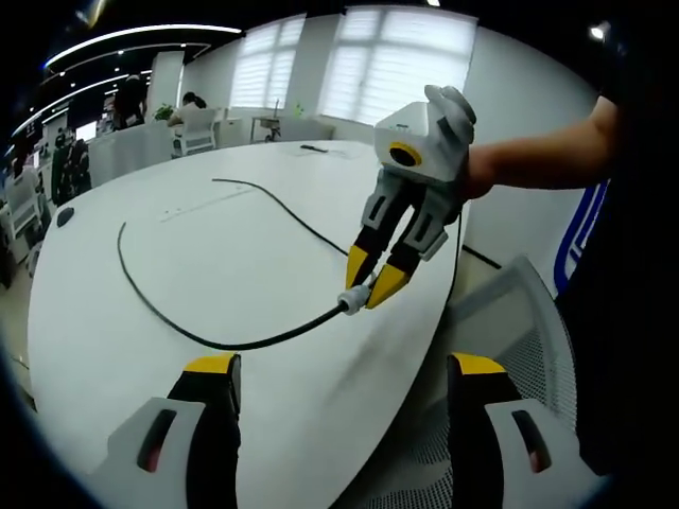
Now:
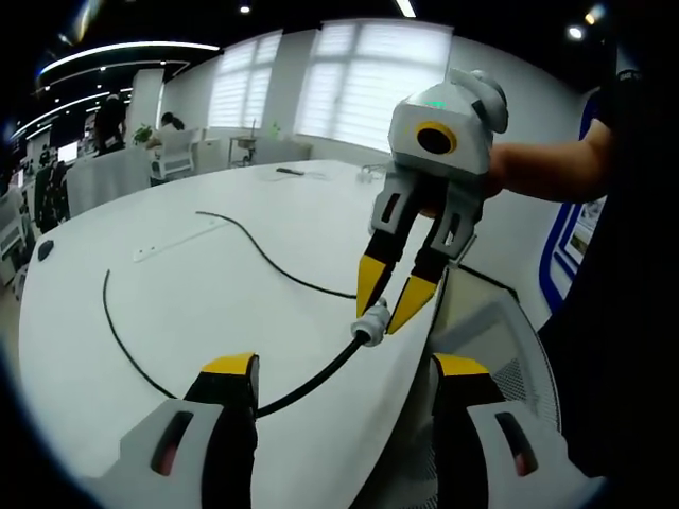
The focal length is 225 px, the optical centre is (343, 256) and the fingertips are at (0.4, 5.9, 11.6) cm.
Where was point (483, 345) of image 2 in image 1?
[502, 310]
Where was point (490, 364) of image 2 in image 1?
[509, 334]
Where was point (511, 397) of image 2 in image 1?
[530, 370]
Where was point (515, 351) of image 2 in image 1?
[534, 318]
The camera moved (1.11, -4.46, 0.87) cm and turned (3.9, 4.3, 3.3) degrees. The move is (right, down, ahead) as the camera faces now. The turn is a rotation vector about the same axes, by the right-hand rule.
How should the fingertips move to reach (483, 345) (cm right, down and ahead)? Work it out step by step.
In image 1: (502, 310)
Lens distortion: too large to triangulate
Depth by eye: about 26.6 cm
Right of the camera: about 20.6 cm
Down from the camera: about 13.0 cm
From the fingertips = (right, down, depth) - fingertips = (20.6, 13.0, 26.6) - (0.4, 5.9, 11.6) = (20.2, 7.1, 15.0) cm
Between the fingers? no
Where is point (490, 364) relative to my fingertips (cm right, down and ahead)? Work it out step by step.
In image 1: (509, 334)
Lens distortion: too large to triangulate
Depth by eye: about 23.4 cm
Right of the camera: about 20.2 cm
Down from the camera: about 14.8 cm
From the fingertips = (right, down, depth) - fingertips = (20.2, 14.8, 23.4) - (0.4, 5.9, 11.6) = (19.8, 8.9, 11.8) cm
Between the fingers? no
